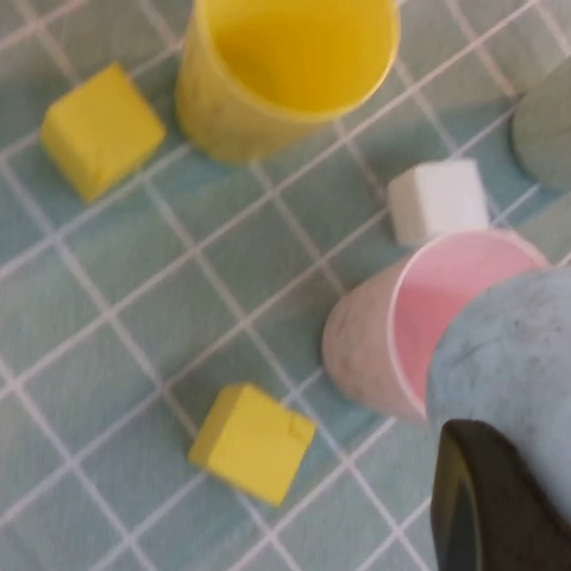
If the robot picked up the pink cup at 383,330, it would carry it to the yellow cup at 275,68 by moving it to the left in the frame.
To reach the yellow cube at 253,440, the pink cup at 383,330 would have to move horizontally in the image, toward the left.
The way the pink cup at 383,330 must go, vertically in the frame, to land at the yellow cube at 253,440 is down.
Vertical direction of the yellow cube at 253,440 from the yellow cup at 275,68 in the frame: down
